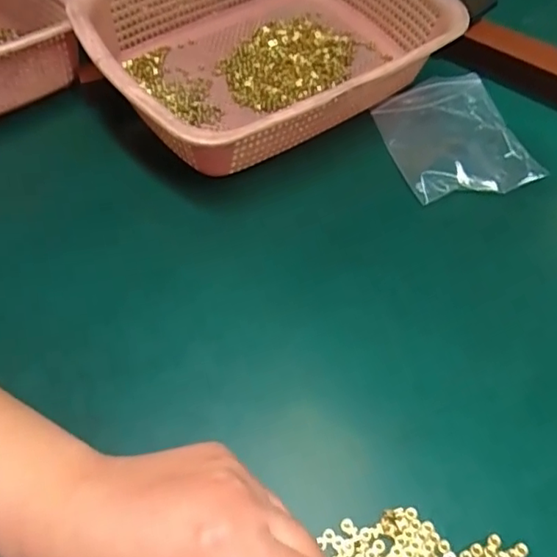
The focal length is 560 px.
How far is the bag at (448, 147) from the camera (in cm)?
45.5
